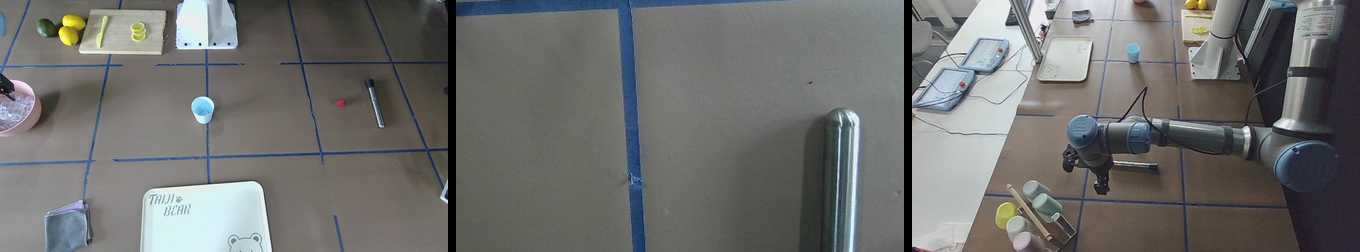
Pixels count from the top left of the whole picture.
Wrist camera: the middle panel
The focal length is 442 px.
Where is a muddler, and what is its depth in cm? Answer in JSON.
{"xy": [832, 217], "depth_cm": 33.2}
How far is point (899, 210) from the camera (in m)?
0.350
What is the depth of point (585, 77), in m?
0.322
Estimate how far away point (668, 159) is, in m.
0.333
